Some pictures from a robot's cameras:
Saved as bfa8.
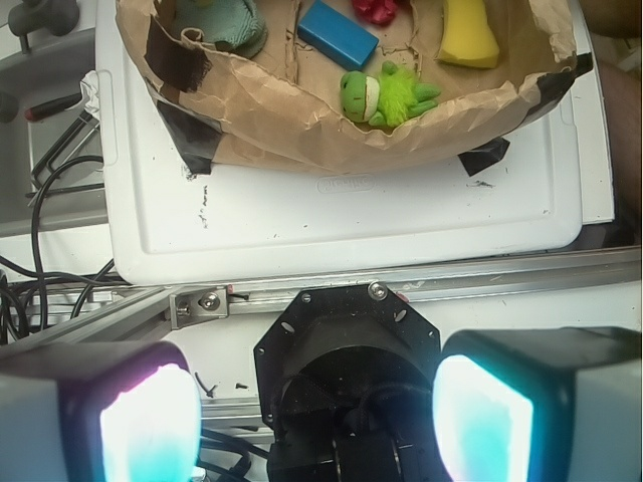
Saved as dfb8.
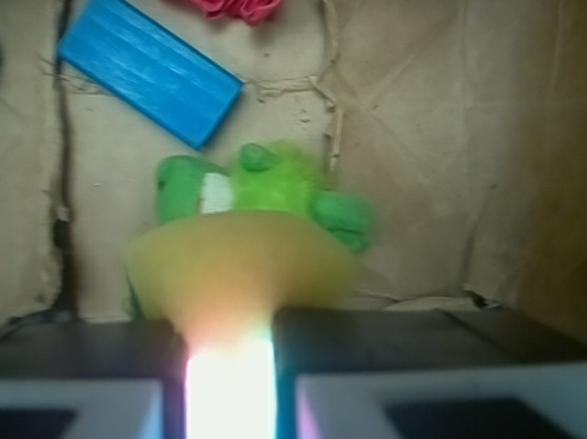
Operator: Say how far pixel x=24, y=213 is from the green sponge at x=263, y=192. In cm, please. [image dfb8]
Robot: 9.6 centimetres
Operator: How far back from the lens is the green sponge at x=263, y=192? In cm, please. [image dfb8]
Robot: 14.8 centimetres
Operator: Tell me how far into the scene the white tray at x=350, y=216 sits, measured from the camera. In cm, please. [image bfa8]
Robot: 27.4 centimetres
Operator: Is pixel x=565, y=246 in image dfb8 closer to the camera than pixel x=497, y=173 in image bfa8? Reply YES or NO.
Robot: YES
